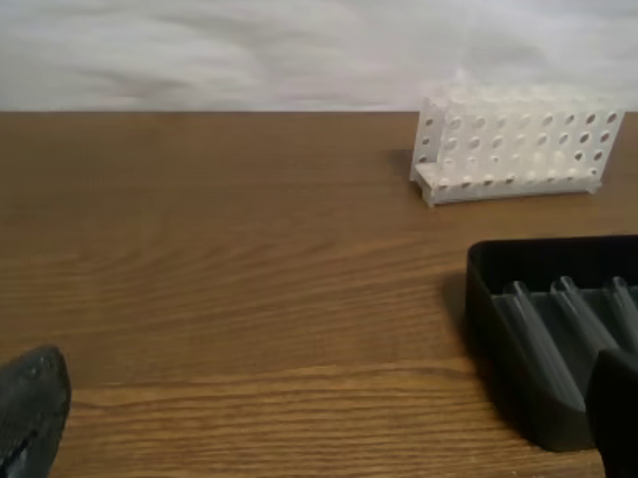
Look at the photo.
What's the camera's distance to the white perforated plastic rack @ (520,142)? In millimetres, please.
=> It's about 475 mm away.
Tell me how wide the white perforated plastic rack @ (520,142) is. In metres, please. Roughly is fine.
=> Just about 0.10 m.
